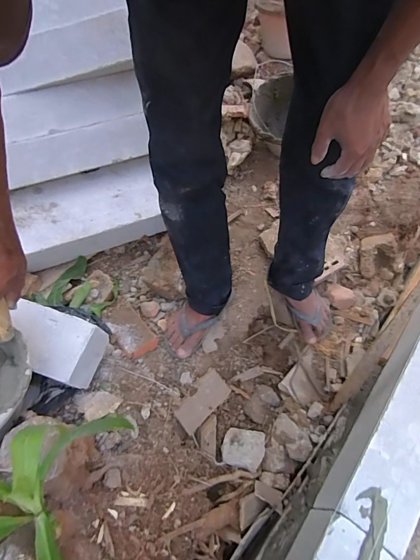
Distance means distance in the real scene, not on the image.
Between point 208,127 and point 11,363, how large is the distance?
52.7cm

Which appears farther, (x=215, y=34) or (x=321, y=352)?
(x=321, y=352)

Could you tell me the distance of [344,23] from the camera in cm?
42.1

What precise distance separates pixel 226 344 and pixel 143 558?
45.6cm

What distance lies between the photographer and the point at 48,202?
0.848 metres

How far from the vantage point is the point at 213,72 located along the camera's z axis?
44.9 cm

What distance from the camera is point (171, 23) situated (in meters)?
0.404

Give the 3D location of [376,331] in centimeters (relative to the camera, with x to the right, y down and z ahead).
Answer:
(45.1, 13.9, 90.2)

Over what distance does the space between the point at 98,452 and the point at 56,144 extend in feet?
2.272

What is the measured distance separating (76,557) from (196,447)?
296 millimetres

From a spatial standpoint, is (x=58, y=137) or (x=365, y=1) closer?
(x=365, y=1)

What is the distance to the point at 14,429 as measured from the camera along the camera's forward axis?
1.719 feet

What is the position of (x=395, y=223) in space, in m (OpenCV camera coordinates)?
(0.565, -0.172, 1.011)

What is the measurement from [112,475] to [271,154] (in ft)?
3.303

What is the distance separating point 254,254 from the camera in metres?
0.980

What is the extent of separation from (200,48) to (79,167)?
50.5 cm

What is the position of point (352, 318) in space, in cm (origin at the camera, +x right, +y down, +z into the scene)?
(38.9, 10.5, 91.1)

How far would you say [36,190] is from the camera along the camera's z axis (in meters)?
0.850

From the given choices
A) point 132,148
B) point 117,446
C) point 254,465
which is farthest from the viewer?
point 132,148

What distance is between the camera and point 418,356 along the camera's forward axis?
621mm

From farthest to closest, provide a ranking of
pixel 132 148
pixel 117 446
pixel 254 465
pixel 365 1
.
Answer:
1. pixel 132 148
2. pixel 254 465
3. pixel 117 446
4. pixel 365 1

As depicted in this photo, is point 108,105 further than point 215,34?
Yes

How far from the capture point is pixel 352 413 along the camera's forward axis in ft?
2.482
